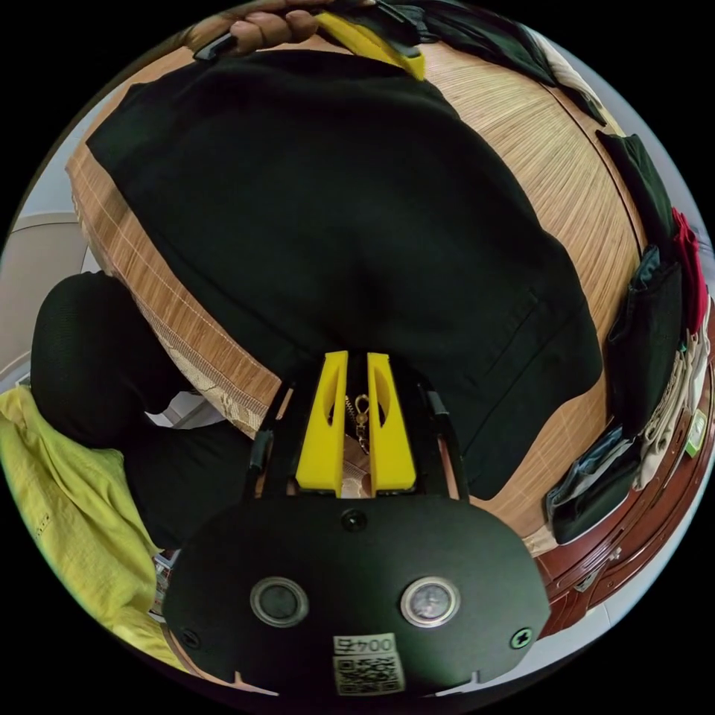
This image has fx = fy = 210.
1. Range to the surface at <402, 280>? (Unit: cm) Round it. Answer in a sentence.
Its depth is about 19 cm.
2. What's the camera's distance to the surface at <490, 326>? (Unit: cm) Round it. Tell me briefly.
Looks like 20 cm.
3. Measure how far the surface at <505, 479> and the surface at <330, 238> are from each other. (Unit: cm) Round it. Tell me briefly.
Estimated: 41 cm.
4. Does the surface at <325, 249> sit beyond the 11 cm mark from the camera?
yes
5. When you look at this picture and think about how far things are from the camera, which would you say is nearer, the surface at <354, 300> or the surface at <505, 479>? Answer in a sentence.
It looks like the surface at <354, 300> is nearer.
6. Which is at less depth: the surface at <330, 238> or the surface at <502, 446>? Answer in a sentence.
The surface at <330, 238> sits closer.
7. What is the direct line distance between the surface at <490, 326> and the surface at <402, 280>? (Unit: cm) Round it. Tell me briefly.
Estimated: 11 cm.
